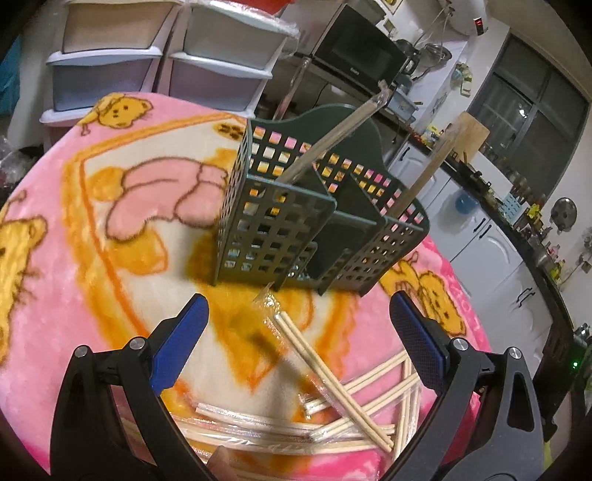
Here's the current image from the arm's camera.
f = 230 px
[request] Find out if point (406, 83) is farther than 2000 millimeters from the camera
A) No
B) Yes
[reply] A
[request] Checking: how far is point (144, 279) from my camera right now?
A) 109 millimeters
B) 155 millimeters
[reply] B
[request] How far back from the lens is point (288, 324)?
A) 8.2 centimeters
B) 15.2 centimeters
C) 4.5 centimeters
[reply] B
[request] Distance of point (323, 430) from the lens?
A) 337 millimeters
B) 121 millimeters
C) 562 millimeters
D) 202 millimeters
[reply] B
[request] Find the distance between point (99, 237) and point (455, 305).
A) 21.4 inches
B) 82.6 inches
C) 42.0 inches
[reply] A
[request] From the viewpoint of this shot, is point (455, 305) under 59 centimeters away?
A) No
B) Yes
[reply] B
